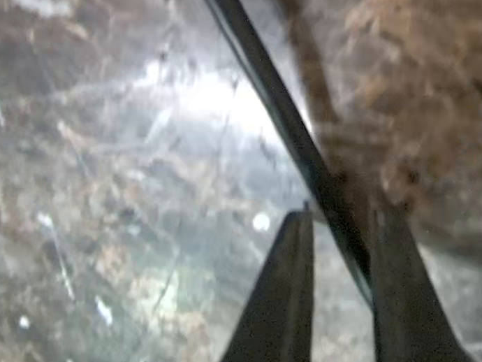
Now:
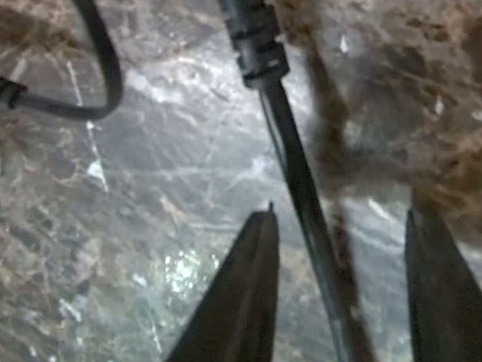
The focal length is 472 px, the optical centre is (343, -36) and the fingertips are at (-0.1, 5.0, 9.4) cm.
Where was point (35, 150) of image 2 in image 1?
out of view
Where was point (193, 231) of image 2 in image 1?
[94, 156]
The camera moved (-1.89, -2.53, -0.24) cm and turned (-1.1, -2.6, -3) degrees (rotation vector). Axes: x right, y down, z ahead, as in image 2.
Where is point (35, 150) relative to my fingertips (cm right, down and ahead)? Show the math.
Same point in image 1: out of view, so can't triangulate
Depth by eye ≈ 12.8 cm
Right of the camera ≈ -8.4 cm
Down from the camera ≈ 4.7 cm
From the fingertips = (right, down, depth) − fingertips = (-8.4, 4.7, 12.8) − (-0.1, 5.0, 9.4) = (-8.3, -0.3, 3.4) cm
If I closed now, would that point be between the fingertips? no
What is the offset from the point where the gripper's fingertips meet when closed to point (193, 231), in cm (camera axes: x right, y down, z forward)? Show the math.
Same point in image 1: (94, 156)
Lens distortion: small
With the camera's turn undone = (94, 156) rotated by (1.1, 2.6, 3) degrees = (113, 129)
Parallax in y = 129 − 231 = -102 px
Pixels from centre = 129 − (-36) = 165 px
Depth = (focal length × move down − pixels from centre × move ahead) ÷ parallax = (472 × (-2.53) − 165 × (-0.24)) ÷ (-102) = (-1194.16 − (-39.6)) ÷ (-102) = -1154.56 ÷ (-102) = 11.3 cm
Right of the camera ≈ -3.6 cm
Down from the camera ≈ 6.0 cm
From the fingertips = (right, down, depth) − fingertips = (-3.6, 6.0, 11.3) − (-0.1, 5.0, 9.4) = (-3.5, 1.0, 1.9) cm
If I closed now, would that point be between the fingertips? maybe
